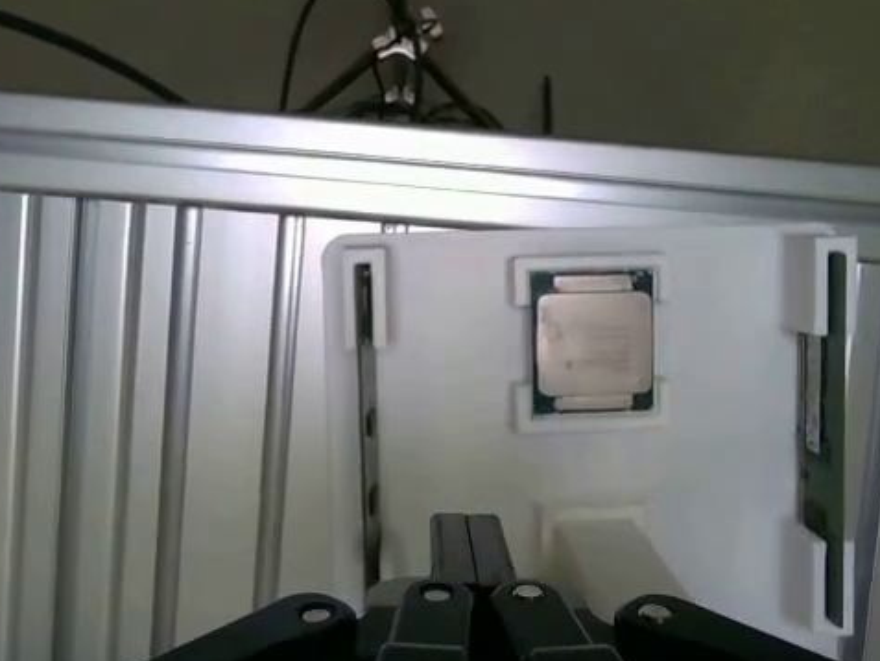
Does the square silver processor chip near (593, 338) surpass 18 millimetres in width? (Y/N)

Y

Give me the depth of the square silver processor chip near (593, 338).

262 millimetres

